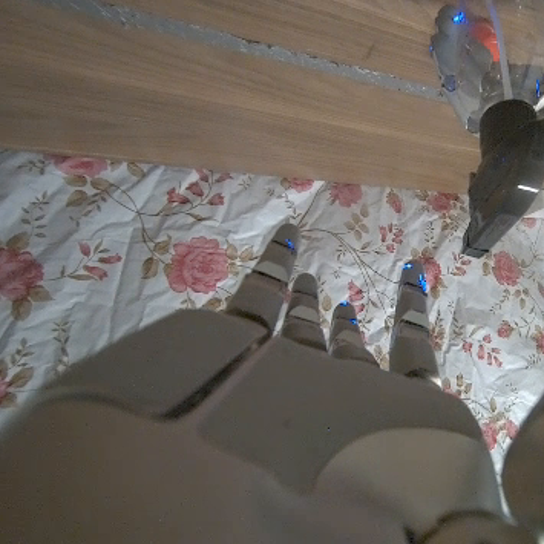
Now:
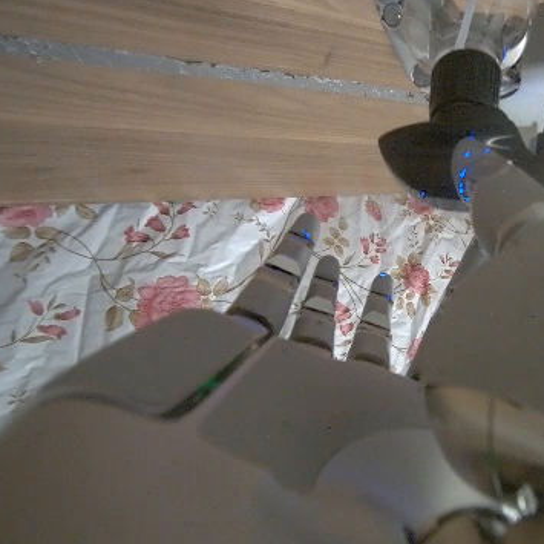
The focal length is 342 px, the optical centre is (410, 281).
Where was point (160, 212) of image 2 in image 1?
[200, 178]
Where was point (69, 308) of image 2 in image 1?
[112, 254]
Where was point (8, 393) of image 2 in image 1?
[53, 321]
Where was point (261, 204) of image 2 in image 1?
[291, 183]
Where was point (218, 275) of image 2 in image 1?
[245, 242]
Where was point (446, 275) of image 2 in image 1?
[457, 272]
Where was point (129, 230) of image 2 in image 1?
[171, 191]
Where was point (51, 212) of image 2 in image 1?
[106, 165]
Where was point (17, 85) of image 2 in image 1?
[103, 46]
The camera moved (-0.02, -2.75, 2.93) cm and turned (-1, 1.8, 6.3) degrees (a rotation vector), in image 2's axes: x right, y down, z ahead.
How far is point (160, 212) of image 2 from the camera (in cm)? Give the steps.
Match in image 1: (200, 178)
Lens distortion: small, but non-square pixels can throw off triangulation
Depth by eye ≈ 48.9 cm
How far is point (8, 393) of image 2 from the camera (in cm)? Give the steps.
Match in image 1: (53, 321)
Lens distortion: small, but non-square pixels can throw off triangulation
Depth by eye ≈ 38.5 cm
